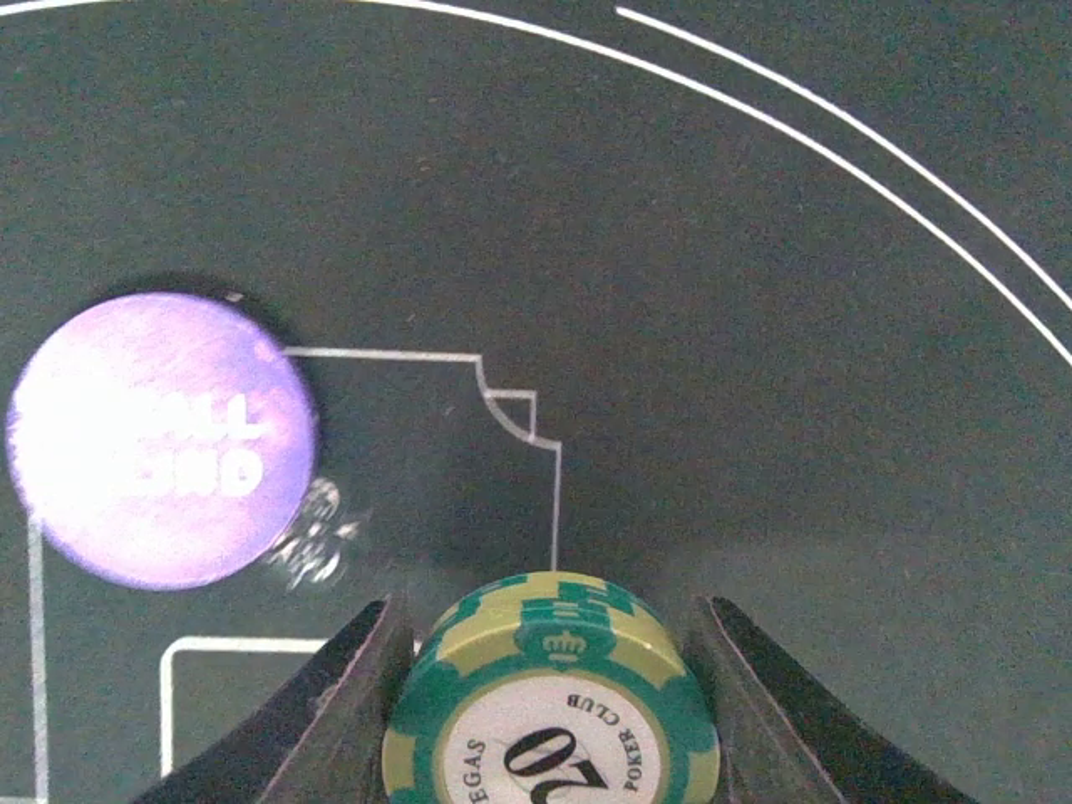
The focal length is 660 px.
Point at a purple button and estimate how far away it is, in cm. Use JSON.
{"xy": [161, 439], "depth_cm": 10.6}
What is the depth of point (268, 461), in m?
0.106
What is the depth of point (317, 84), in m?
0.102
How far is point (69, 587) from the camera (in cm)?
10.8
